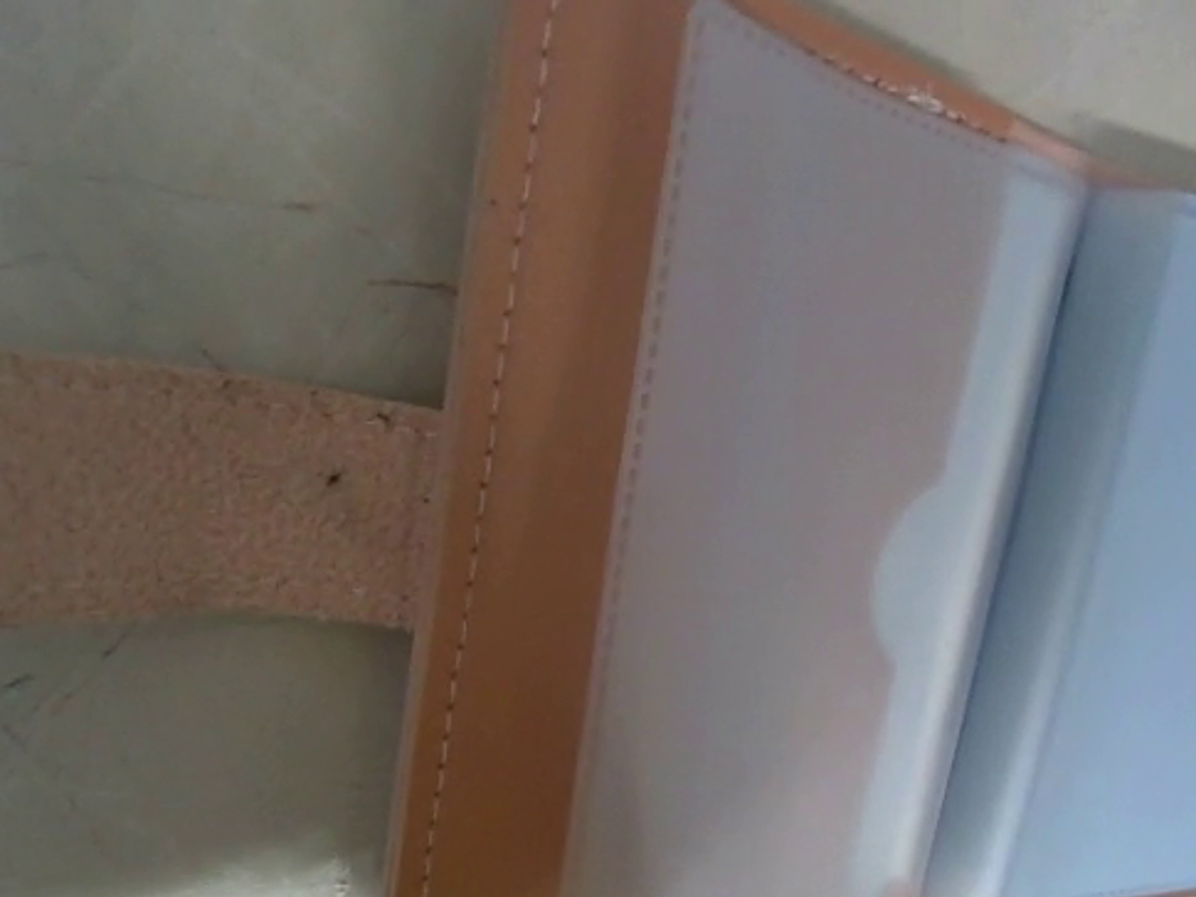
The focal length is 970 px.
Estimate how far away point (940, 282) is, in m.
0.107
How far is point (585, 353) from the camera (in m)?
0.089
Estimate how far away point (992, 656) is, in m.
0.127
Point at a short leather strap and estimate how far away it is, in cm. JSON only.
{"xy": [94, 491], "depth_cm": 8.1}
